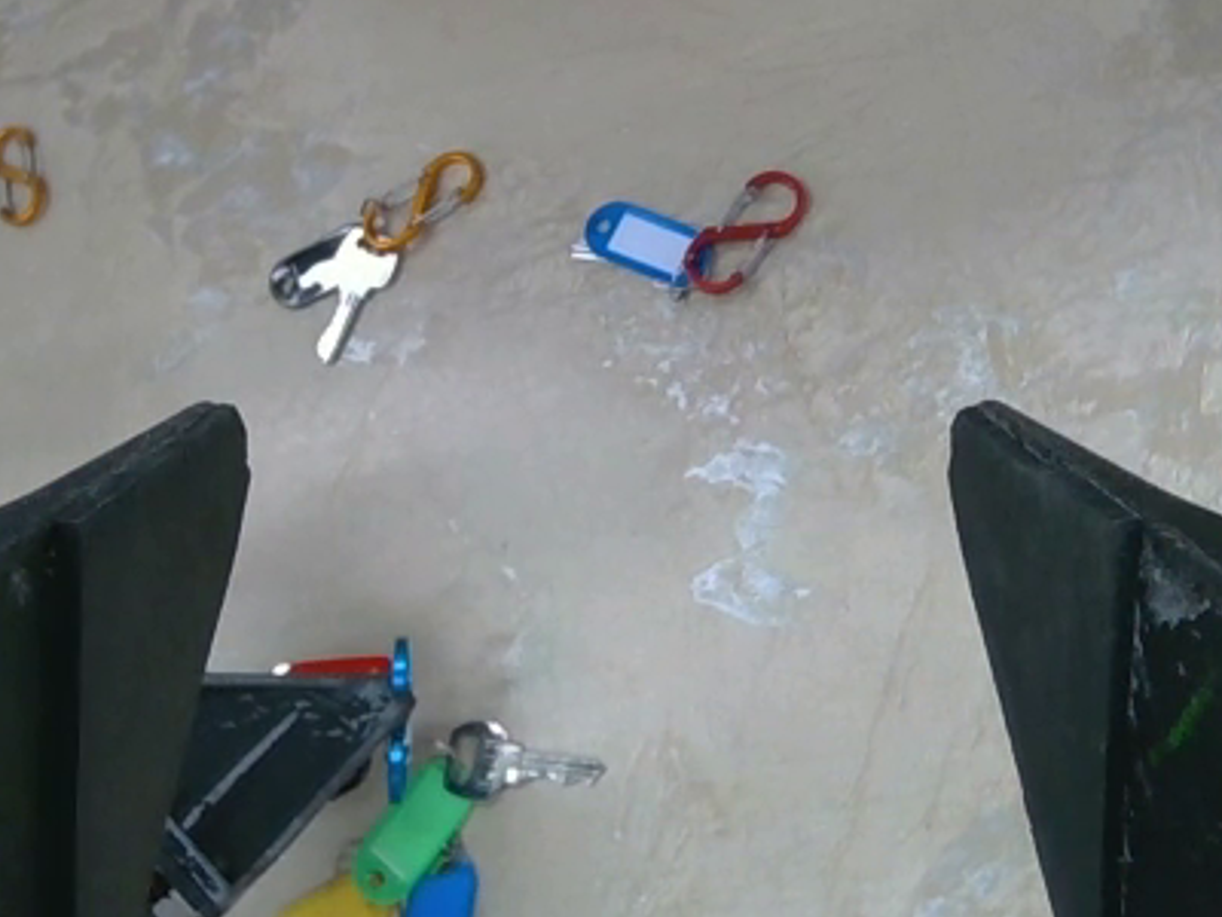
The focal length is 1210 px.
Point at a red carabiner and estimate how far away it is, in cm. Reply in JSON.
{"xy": [728, 227], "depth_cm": 41.5}
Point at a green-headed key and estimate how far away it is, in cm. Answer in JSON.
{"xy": [404, 851], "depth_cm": 38.3}
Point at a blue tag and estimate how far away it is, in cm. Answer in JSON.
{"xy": [627, 233], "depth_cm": 42.9}
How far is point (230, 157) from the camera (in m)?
0.500
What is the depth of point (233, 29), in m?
0.521
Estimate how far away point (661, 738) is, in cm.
37.9
